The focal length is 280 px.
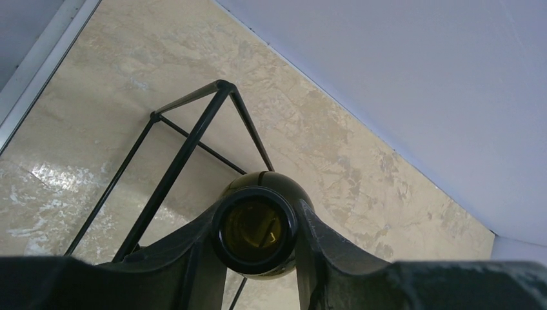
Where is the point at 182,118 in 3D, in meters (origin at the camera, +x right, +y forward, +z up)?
(-0.109, 0.323, 0.044)

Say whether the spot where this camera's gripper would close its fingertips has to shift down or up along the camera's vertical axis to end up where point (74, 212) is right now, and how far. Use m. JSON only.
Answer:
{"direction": "down", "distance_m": 0.030}

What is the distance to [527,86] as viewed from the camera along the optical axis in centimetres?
29.4

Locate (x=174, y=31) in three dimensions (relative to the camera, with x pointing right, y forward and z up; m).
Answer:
(-0.117, 0.315, 0.142)

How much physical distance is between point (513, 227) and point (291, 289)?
710 millimetres

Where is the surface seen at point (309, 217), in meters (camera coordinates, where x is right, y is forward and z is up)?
(0.013, 0.110, -0.024)

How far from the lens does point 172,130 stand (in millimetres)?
316

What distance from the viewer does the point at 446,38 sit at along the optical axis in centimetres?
27.7

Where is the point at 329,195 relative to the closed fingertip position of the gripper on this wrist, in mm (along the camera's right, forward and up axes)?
(93, 308, -40)

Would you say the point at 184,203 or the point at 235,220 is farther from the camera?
the point at 184,203

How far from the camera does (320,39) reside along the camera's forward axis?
0.349m

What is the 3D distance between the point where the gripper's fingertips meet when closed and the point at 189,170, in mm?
205

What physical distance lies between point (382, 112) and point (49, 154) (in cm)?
43.8

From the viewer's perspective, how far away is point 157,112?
0.990 ft

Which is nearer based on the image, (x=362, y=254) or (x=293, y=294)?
(x=362, y=254)

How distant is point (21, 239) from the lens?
0.248 m

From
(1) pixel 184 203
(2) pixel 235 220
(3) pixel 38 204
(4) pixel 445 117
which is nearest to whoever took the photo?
(2) pixel 235 220

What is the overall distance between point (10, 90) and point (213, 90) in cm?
23.1

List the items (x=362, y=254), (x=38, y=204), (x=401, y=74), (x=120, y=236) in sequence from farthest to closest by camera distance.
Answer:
(x=401, y=74) > (x=120, y=236) > (x=38, y=204) > (x=362, y=254)

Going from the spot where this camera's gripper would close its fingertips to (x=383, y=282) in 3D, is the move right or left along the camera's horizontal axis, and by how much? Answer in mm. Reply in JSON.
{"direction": "right", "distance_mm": 21}

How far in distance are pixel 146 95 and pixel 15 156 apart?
0.412 feet

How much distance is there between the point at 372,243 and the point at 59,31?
544 millimetres

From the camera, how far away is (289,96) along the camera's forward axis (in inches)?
15.97

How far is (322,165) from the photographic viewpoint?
0.445m

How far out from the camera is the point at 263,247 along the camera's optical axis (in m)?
0.107

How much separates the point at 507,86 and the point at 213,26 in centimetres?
34.4

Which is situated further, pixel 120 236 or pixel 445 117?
pixel 445 117
